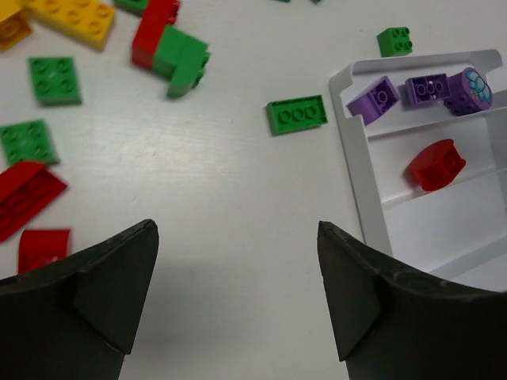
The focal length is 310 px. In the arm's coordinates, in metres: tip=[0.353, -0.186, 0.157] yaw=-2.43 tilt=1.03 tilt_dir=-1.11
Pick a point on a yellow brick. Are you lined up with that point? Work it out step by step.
Yellow brick: pixel (87, 20)
Spot straight below the gripper: (180, 225)
Error right in the picture: about -0.083 m
Error up in the picture: about 0.164 m
Picture right, in the arm's axes = (cos(yaw), sin(yaw)) = (cos(-2.43), sin(-2.43)) = (-0.757, -0.653)
Picture up, in the arm's axes = (-sin(yaw), cos(yaw)) = (0.653, -0.757)
Move = error right * picture right + error up * picture up = -0.083 * (-0.757, -0.653) + 0.164 * (0.653, -0.757) = (0.170, -0.070) m
Target = tip + move = (0.353, -0.186) + (0.170, -0.070) = (0.523, -0.256) m
Distance to move = sqrt(0.170^2 + (-0.070)^2) = 0.184 m
Lined up (within 0.02 m)? 0.184 >= 0.02, so no
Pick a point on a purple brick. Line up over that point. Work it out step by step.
Purple brick: pixel (375, 100)
Spot straight below the gripper: (180, 225)
Error right in the picture: about 0.206 m
Error up in the picture: about 0.138 m
Picture right, in the arm's axes = (cos(yaw), sin(yaw)) = (cos(-2.43), sin(-2.43)) = (-0.757, -0.653)
Picture up, in the arm's axes = (-sin(yaw), cos(yaw)) = (0.653, -0.757)
Move = error right * picture right + error up * picture up = 0.206 * (-0.757, -0.653) + 0.138 * (0.653, -0.757) = (-0.066, -0.239) m
Target = tip + move = (0.353, -0.186) + (-0.066, -0.239) = (0.287, -0.425) m
Distance to move = sqrt((-0.066)^2 + (-0.239)^2) = 0.248 m
Already lined up (within 0.02 m)? 0.248 >= 0.02, so no
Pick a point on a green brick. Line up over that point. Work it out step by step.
Green brick: pixel (299, 114)
Spot straight below the gripper: (180, 225)
Error right in the picture: about 0.121 m
Error up in the picture: about 0.117 m
Picture right, in the arm's axes = (cos(yaw), sin(yaw)) = (cos(-2.43), sin(-2.43)) = (-0.757, -0.653)
Picture up, in the arm's axes = (-sin(yaw), cos(yaw)) = (0.653, -0.757)
Move = error right * picture right + error up * picture up = 0.121 * (-0.757, -0.653) + 0.117 * (0.653, -0.757) = (-0.015, -0.168) m
Target = tip + move = (0.353, -0.186) + (-0.015, -0.168) = (0.338, -0.354) m
Distance to move = sqrt((-0.015)^2 + (-0.168)^2) = 0.169 m
Already lined up (within 0.02 m)? 0.169 >= 0.02, so no
